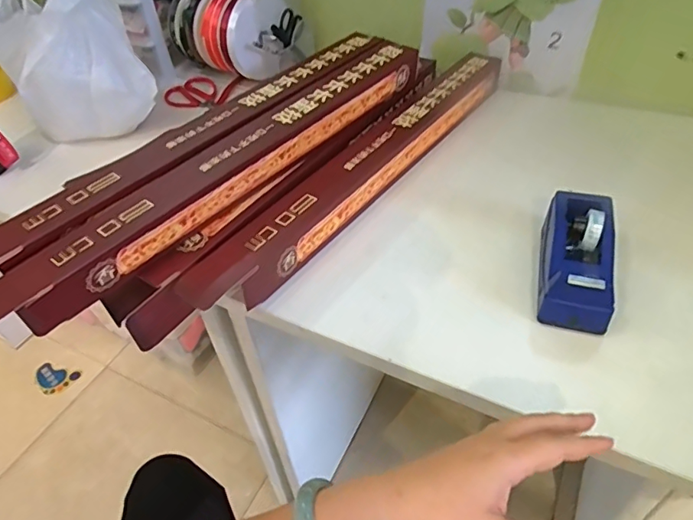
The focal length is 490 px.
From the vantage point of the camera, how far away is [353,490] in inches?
12.99

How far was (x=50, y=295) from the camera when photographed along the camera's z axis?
0.443 metres

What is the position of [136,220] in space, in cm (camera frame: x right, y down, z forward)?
(-21.6, -4.1, 49.6)

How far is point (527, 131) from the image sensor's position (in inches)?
30.78

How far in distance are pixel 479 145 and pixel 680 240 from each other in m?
0.294

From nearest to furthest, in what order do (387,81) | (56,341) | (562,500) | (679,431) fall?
(679,431) → (387,81) → (562,500) → (56,341)

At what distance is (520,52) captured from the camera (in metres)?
0.842

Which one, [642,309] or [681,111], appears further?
[681,111]

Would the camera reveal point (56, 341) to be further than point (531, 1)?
Yes

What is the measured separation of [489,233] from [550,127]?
0.937 ft

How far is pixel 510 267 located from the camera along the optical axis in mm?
582

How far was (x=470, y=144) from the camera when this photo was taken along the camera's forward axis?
76.0cm

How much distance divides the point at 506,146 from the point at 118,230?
55.9cm

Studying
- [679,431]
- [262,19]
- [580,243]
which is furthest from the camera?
[262,19]

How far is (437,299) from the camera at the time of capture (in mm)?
553

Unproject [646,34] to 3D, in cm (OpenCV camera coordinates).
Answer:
(45.3, -34.1, 74.7)

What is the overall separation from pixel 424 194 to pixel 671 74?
445 millimetres

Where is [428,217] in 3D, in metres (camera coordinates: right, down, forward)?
(0.108, -0.056, 0.653)

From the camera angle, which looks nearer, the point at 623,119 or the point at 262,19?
the point at 623,119

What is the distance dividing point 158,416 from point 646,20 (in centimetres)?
136.6

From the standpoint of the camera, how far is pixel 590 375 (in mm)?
477

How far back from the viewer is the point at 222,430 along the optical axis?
1.328m

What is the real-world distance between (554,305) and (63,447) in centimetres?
131.4
